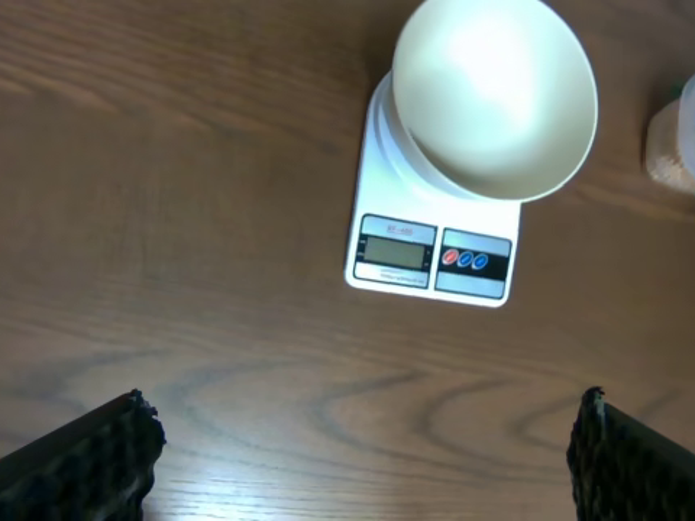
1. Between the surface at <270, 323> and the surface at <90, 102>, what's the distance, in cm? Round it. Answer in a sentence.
The straight-line distance between the surface at <270, 323> and the surface at <90, 102> is 23 centimetres.
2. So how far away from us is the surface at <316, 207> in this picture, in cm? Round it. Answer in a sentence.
Seen from the camera, the surface at <316, 207> lies at a depth of 41 centimetres.
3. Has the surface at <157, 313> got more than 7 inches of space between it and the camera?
Yes.
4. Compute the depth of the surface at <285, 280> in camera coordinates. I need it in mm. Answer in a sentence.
Measured from the camera, the surface at <285, 280> is 399 millimetres away.
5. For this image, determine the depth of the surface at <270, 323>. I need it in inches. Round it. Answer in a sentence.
The range from the camera to the surface at <270, 323> is 15 inches.
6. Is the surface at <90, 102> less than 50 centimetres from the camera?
Yes.
